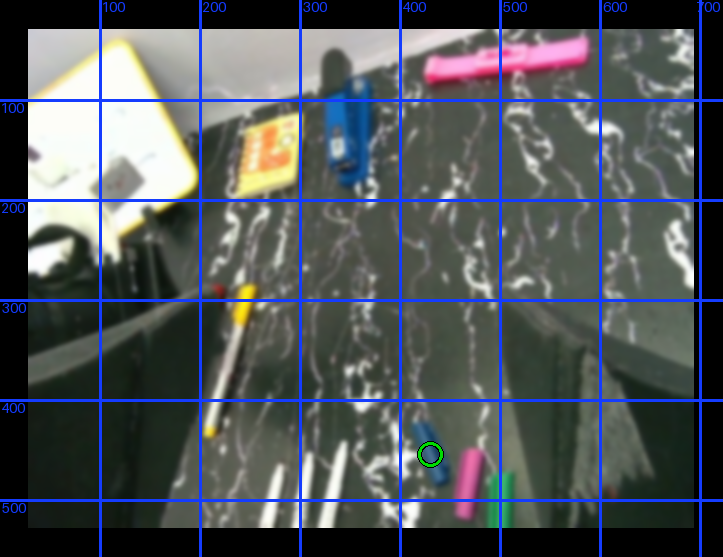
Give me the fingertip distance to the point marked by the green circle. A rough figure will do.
21 cm

